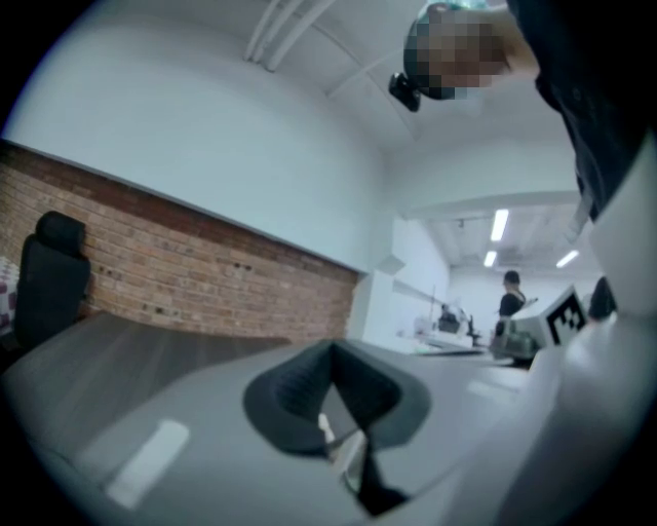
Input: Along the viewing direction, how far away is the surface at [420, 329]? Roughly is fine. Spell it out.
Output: Two hundred two centimetres.
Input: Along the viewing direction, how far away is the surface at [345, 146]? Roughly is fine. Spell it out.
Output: One hundred twenty-seven centimetres.
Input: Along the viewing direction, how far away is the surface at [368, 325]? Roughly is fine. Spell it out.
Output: One hundred thirty-six centimetres.
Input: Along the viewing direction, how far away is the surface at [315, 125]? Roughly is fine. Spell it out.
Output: One hundred three centimetres.
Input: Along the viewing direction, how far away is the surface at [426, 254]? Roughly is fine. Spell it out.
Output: Two hundred seventy-nine centimetres.
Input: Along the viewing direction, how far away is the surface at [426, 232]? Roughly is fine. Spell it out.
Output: Two hundred eighty-four centimetres.
